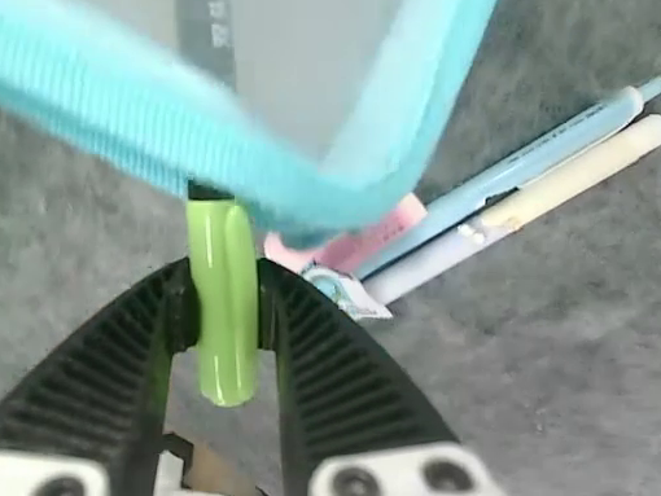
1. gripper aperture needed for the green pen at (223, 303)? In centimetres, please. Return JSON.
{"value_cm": 1.2}
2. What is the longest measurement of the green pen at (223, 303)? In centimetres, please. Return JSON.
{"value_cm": 4.6}
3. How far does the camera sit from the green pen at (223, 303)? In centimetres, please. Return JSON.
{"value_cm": 12.2}
